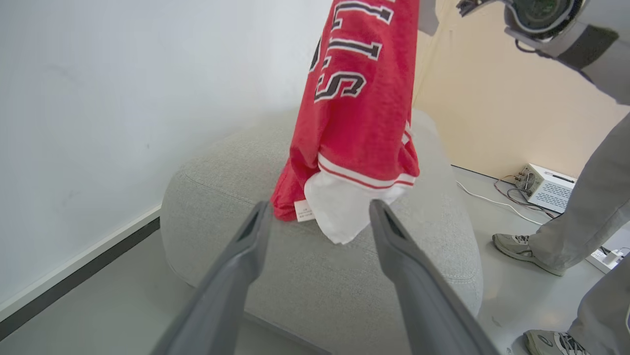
From the lens, the point at (x=456, y=194) is about 48.2 centimeters away.
Judging by eye, the point at (x=206, y=80) is 67.2 centimeters from the camera.
The point at (x=438, y=56) and the point at (x=58, y=287) differ in depth, and the closer of them is the point at (x=58, y=287).
Relative to the camera, the point at (x=493, y=191) sits at a depth of 135.2 centimeters.
